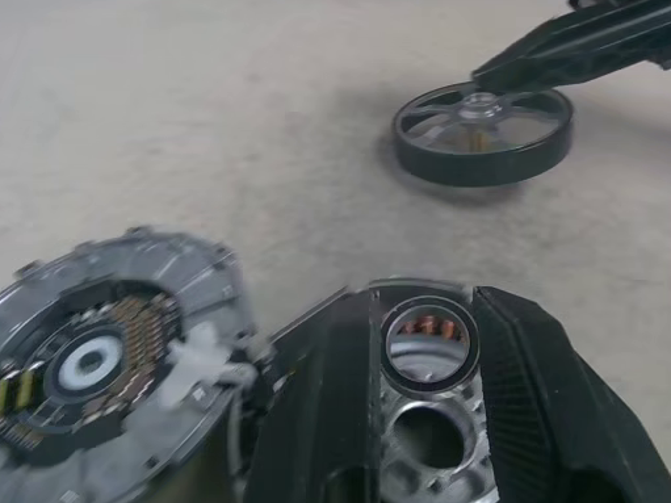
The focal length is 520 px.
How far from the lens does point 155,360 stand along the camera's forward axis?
12.1cm

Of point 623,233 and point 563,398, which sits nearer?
point 563,398

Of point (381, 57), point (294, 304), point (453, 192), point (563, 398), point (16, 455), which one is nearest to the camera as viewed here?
point (563, 398)

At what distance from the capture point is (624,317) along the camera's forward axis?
0.159 m

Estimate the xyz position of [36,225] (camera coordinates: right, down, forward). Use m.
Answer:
(-0.102, -0.009, 0.181)

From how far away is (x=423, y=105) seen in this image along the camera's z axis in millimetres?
226

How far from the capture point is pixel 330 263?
174mm

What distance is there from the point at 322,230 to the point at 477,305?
0.315ft

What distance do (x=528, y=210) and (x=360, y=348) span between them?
0.147m

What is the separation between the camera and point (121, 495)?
96 millimetres

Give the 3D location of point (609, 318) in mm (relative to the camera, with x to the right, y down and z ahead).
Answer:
(88, 22, 159)

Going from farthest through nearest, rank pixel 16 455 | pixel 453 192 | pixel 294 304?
pixel 453 192 > pixel 294 304 > pixel 16 455

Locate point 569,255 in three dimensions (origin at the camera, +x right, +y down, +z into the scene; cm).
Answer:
(8.5, 0.1, 18.0)

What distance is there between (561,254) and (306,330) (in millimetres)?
106

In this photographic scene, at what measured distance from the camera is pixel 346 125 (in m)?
0.243

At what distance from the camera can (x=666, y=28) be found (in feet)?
0.548

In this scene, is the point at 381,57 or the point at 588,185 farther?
the point at 381,57

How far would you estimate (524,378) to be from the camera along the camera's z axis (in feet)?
0.220

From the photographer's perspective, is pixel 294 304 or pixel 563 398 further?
pixel 294 304

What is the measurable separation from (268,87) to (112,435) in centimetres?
20.2

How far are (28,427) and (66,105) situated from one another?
0.174 meters

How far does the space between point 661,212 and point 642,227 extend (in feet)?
0.057

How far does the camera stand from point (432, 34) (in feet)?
1.094
